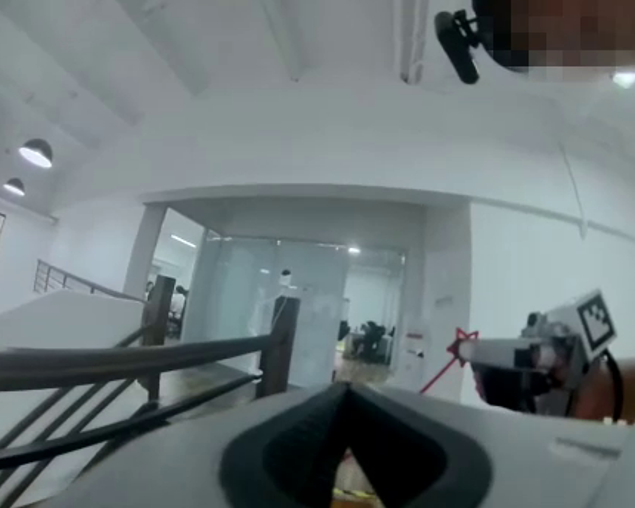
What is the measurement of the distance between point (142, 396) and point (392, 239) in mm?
3841

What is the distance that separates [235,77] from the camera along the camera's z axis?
7.709 ft

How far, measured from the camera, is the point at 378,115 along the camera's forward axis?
69.83 inches

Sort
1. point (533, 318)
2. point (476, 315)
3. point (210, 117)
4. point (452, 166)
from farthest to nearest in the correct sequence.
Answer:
point (210, 117) → point (452, 166) → point (476, 315) → point (533, 318)

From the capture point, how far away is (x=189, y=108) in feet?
8.526

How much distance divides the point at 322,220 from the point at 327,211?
0.179 m

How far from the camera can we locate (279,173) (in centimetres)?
183.2

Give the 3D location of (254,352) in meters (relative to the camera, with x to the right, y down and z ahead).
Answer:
(-0.367, 0.558, 1.184)

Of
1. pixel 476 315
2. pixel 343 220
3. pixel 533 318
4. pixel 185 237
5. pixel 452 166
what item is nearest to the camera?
pixel 533 318

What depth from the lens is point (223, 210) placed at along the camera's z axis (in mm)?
4101

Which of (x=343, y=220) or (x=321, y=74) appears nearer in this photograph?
(x=321, y=74)

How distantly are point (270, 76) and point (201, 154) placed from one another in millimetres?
1244

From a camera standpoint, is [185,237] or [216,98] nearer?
[216,98]

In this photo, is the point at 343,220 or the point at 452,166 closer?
the point at 452,166

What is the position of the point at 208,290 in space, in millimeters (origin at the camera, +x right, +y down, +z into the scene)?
(-2080, 664, 4017)

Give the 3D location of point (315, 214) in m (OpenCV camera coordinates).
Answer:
(-0.041, -0.691, 3.899)

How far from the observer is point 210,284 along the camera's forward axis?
13.312ft

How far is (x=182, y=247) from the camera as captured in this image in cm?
688.9

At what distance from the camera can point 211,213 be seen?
12.652ft

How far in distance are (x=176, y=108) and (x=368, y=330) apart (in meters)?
4.944

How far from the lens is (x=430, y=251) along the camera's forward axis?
284.6cm

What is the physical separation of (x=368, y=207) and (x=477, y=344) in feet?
12.165

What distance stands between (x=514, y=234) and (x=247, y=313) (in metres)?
3.876
